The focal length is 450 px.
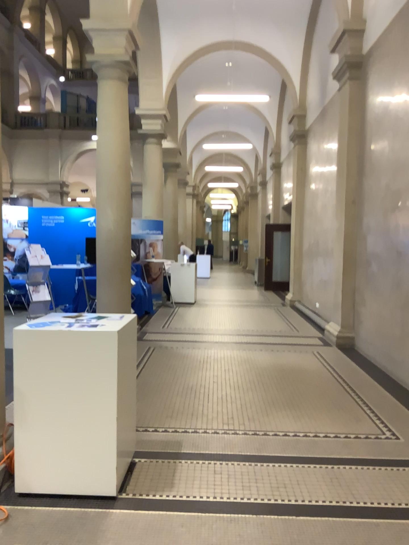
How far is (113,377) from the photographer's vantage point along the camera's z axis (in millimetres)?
2588

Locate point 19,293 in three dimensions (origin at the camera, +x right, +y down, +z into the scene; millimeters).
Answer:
(-1263, 187, 3094)

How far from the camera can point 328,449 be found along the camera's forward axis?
3.31m

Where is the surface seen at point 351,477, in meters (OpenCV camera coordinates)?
(0.96, 1.36, 2.93)

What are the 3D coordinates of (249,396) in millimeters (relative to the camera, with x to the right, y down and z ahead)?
(443, 1258, 4387)

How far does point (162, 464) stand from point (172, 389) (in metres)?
1.51

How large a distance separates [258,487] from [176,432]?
37.9 inches

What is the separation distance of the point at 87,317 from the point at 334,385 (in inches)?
116

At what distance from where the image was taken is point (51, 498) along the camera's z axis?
8.53ft

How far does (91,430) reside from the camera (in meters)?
2.61

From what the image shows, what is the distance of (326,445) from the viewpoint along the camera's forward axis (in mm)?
3383

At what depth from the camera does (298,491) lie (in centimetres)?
274

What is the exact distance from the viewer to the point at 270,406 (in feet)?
13.5

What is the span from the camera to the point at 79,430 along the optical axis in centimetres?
261

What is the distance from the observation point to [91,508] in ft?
8.20

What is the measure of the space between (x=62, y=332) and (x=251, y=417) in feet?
6.59
